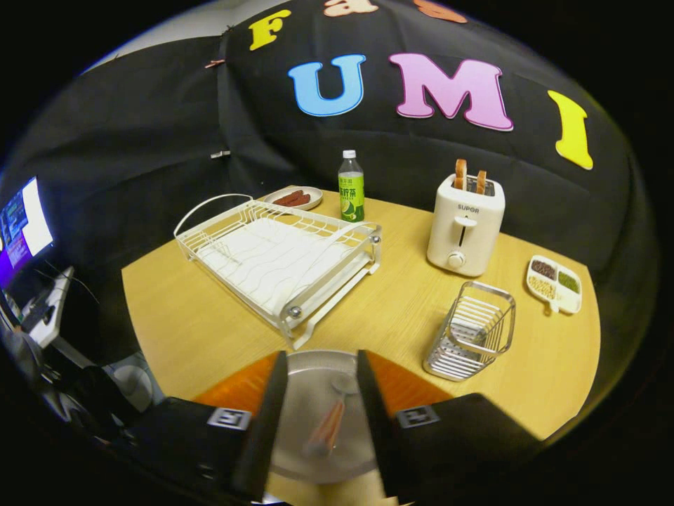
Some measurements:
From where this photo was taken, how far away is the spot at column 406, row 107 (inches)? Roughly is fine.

20 inches from the camera.

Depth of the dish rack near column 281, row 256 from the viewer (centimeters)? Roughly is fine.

45 centimeters or so.

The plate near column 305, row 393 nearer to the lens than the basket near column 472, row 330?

Yes

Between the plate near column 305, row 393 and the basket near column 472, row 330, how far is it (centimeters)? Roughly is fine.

Just about 24 centimeters.

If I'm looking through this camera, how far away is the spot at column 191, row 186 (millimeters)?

It's roughly 855 millimeters from the lens.

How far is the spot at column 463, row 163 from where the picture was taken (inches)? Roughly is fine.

The spot at column 463, row 163 sits about 14 inches away.

